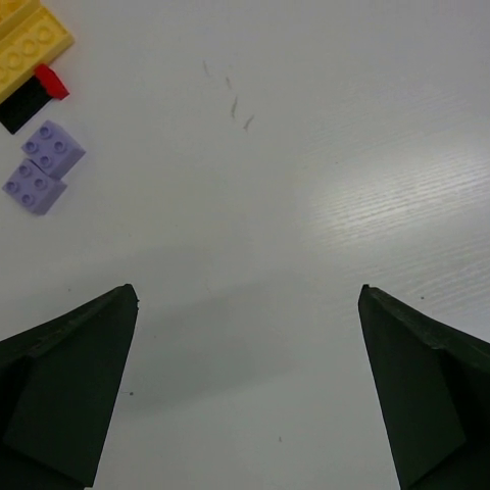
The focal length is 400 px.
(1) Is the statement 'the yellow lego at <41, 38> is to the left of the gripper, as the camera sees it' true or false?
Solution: true
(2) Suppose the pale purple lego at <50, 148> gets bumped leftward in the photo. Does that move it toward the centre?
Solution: no
